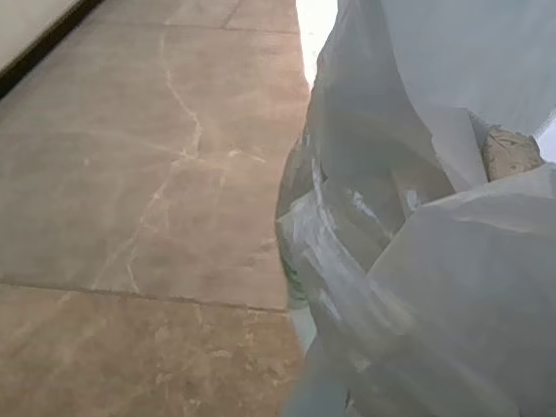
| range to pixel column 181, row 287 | 1.07 metres |
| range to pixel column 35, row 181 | 1.32 metres |
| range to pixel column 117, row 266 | 1.13 metres |
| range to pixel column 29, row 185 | 1.31 metres |
